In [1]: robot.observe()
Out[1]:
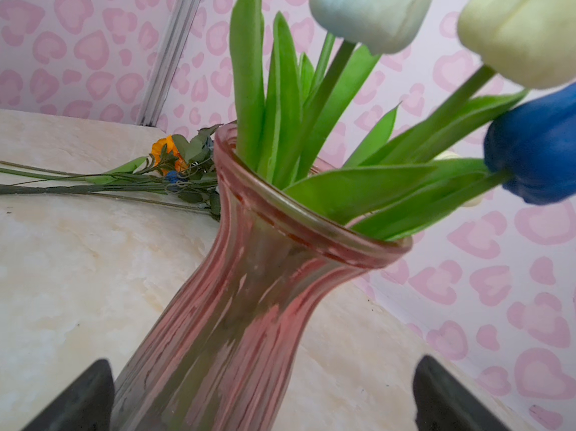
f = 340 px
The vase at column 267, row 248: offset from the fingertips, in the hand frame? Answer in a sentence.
The fingertips will meet the vase at column 267, row 248 after a gripper-frame move of 0.004 m to the right, 0.010 m up and 0.043 m forward.
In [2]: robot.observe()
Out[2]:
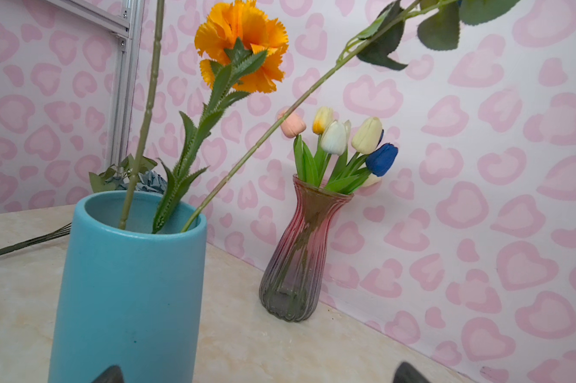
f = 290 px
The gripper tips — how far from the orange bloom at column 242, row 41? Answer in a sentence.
The orange bloom at column 242, row 41 lies roughly 0.229 m from the fingertips.
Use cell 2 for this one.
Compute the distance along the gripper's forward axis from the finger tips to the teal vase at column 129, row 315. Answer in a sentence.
The forward distance from the fingertips along the gripper's pointing direction to the teal vase at column 129, row 315 is 0.049 m.
